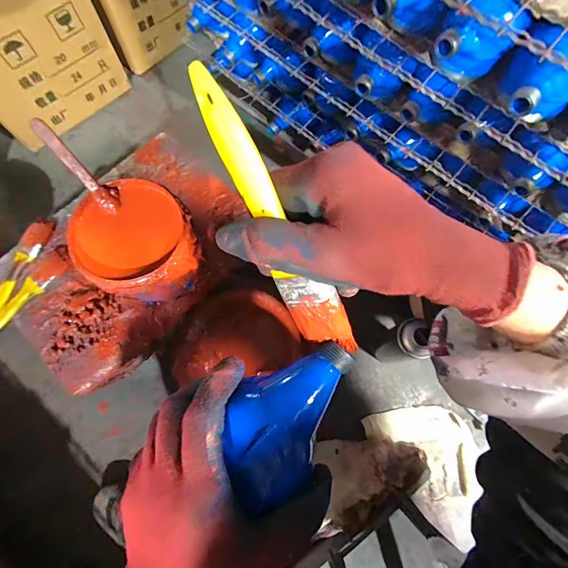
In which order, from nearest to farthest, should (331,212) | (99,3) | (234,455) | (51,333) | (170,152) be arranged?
1. (331,212)
2. (234,455)
3. (51,333)
4. (170,152)
5. (99,3)

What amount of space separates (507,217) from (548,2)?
0.242 metres

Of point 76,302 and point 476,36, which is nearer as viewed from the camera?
point 476,36

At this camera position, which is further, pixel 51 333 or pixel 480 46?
pixel 51 333

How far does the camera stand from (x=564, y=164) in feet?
1.321

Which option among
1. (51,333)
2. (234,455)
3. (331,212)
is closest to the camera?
(331,212)

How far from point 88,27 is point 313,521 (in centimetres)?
91.1

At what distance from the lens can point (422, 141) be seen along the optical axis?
1.695 ft

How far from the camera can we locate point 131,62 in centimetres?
82.8

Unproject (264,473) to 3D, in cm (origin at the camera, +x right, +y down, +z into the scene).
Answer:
(-1.2, 11.2, 19.9)

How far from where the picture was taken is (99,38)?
2.324 ft

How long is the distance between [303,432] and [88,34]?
2.859 feet

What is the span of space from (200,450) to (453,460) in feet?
1.993

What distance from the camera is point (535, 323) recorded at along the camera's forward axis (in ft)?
0.606

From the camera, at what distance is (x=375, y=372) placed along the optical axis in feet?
2.185

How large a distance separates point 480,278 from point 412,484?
53.9 cm

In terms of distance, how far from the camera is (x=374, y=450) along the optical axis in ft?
1.802

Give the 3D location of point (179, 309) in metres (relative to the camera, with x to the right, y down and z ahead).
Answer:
(-0.164, 0.041, 0.529)

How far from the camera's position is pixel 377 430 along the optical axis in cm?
60.7

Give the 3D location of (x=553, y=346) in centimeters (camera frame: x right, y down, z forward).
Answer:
(14.9, 3.4, 18.6)

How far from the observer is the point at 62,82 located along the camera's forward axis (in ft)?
2.362

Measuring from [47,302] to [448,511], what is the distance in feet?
2.470

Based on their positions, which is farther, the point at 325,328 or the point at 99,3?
the point at 99,3
